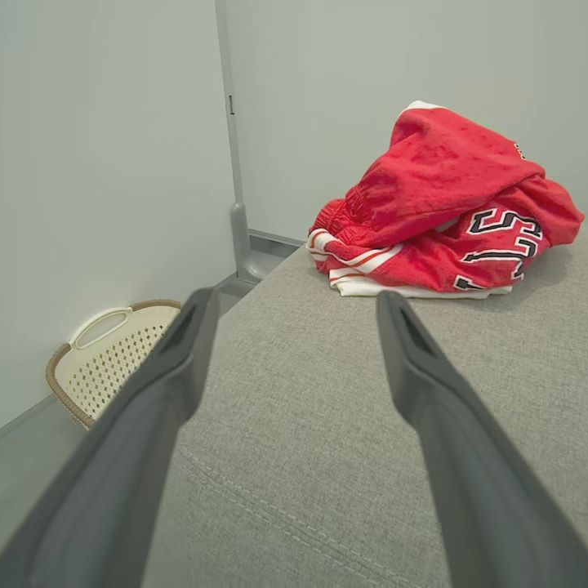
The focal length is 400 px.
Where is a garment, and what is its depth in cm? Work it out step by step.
Pixel: (453, 211)
Endpoints: (368, 169), (510, 286)
Apparent span = √((510 - 368)² + (286 - 169)²) = 184 px
Actual span ≈ 15.3 cm
Depth = focal length · actual span / apparent span = 400 · 15.3 / 184 = 33.3 cm
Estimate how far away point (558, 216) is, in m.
0.328
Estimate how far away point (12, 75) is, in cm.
46.1
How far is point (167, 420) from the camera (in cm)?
7.3
